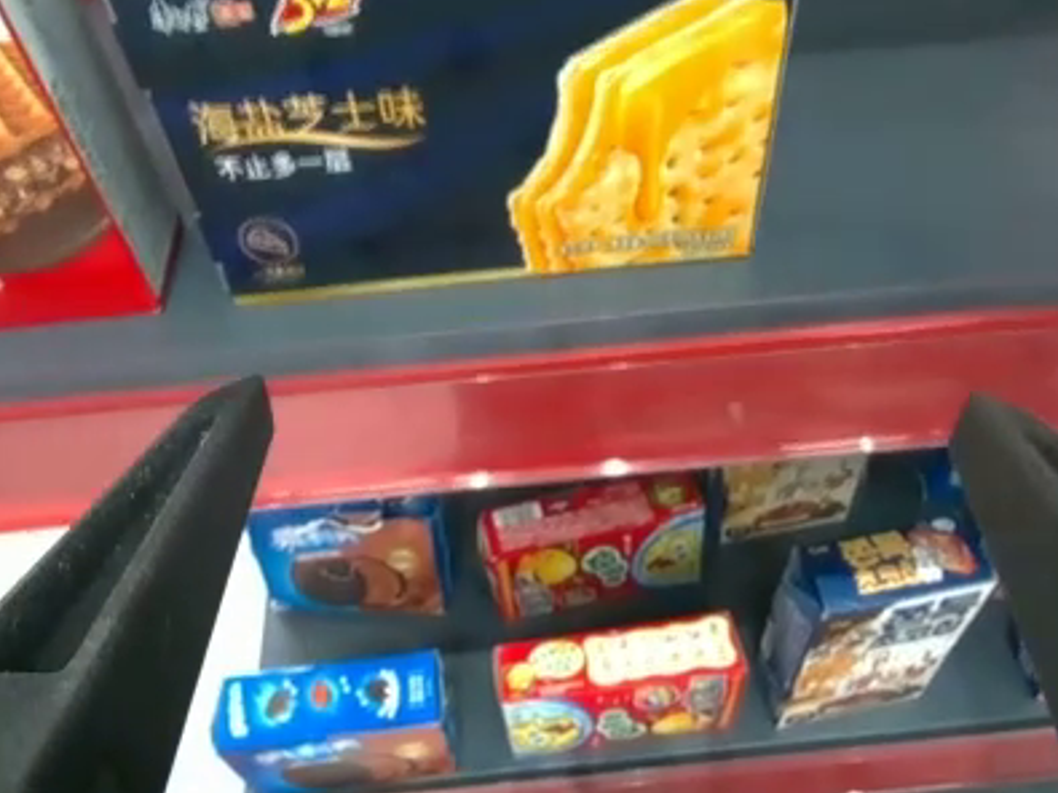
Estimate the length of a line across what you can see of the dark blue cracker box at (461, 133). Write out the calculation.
Physical size ≈ 15.2 cm
Endpoints: (167, 133), (767, 133)
Size in pixels = 767 - 167 = 600 px
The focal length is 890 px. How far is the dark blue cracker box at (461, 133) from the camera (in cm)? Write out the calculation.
Distance from the camera = focal length × physical size / size in pixels = 890 × 15.2 / 600 = 22.5 cm
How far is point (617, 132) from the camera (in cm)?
22.5
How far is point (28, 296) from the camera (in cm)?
25.2
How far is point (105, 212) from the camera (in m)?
0.232
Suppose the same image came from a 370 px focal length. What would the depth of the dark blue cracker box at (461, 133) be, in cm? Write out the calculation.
Distance from the camera = focal length × physical size / size in pixels = 370 × 15.2 / 600 = 9.4 cm
